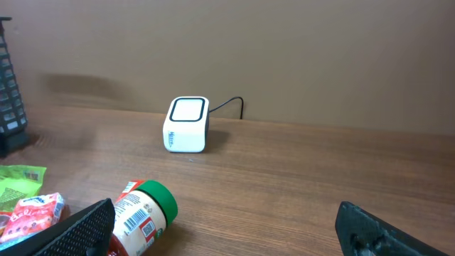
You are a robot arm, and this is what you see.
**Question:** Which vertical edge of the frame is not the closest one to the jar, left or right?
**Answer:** right

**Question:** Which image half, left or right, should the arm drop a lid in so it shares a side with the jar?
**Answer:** left

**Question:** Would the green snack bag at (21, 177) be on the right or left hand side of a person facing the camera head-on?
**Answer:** right

